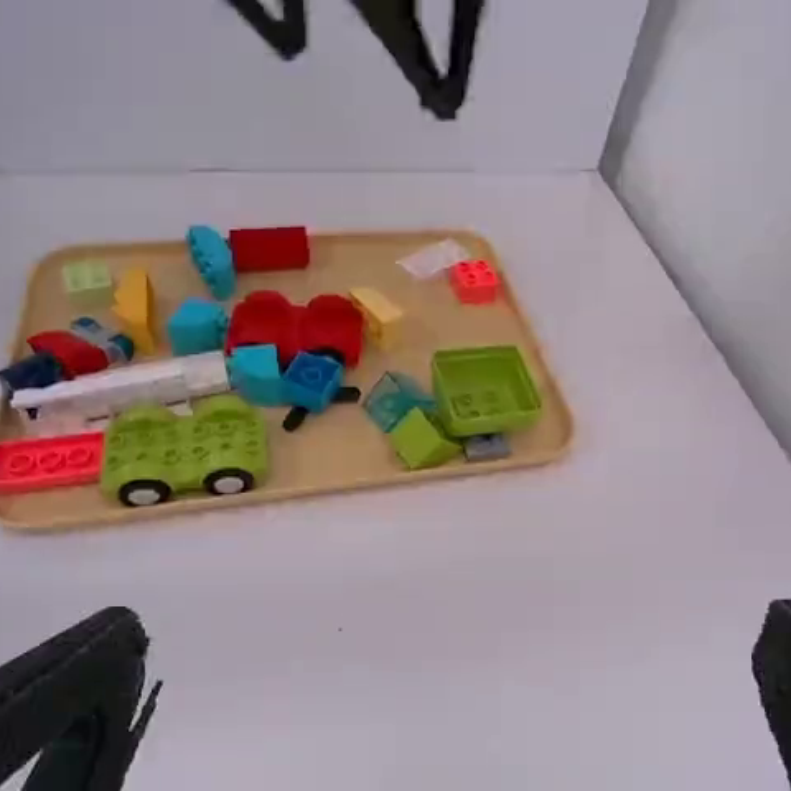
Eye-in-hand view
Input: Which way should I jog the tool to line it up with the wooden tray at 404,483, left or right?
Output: Left
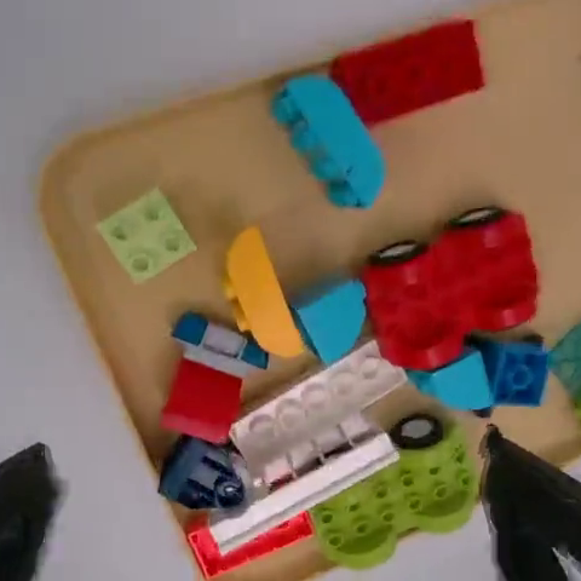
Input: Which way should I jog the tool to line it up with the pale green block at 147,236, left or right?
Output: Left
